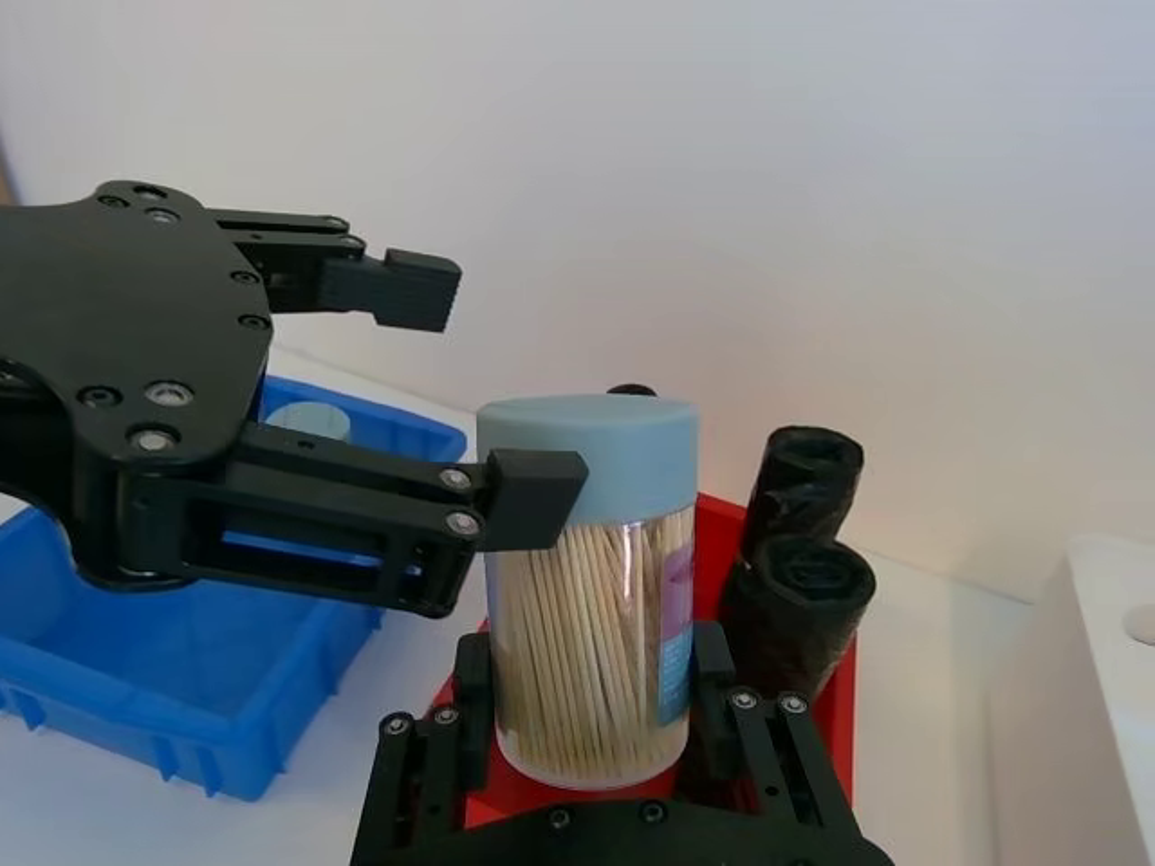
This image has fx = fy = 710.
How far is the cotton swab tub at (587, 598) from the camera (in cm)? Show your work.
True span ≈ 3.7 cm
Opposite edges: (488, 598), (692, 585)
Span in the image = √((692 − 488)² + (598 − 585)²) = 204 px
Distance from the camera = focal length × true span ÷ span in the image = 710 × 3.7 ÷ 204 = 12.9 cm
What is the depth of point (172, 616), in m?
0.40
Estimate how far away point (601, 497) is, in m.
0.12
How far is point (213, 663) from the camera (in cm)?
38.2
